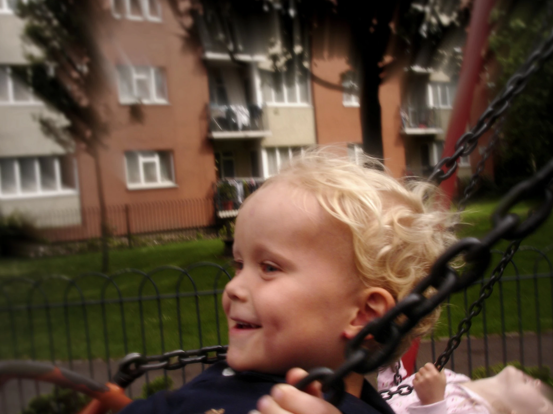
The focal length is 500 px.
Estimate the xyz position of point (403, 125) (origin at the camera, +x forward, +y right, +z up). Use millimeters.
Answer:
(8986, 2299, 1480)

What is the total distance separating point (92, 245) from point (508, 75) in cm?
726

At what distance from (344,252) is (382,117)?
799cm

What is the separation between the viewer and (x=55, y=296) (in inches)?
270

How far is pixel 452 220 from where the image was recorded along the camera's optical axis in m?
1.04

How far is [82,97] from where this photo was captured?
636 cm

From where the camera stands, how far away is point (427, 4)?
6877mm

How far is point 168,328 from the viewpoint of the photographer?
4.42 m

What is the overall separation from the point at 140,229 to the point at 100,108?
194 centimetres

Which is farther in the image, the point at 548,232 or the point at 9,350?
the point at 548,232

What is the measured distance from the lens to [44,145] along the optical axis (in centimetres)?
815

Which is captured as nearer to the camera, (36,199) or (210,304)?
(210,304)

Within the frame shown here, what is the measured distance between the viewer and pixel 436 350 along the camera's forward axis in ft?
11.1

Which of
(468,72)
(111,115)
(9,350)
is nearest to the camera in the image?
(468,72)

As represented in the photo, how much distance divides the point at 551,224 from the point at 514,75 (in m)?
7.71

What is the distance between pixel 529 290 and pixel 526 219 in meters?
5.24

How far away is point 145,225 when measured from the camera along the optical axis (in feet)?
24.9

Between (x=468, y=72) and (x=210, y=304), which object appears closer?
(x=468, y=72)

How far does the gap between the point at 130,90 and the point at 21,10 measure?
1.93 meters

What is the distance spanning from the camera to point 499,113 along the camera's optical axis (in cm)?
108

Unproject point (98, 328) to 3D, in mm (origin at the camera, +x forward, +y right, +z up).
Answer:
(4716, -1689, -1156)

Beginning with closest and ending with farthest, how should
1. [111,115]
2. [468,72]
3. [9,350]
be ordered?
[468,72] → [9,350] → [111,115]

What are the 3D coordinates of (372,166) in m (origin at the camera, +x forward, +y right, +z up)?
(1.12, 0.22, 0.09)
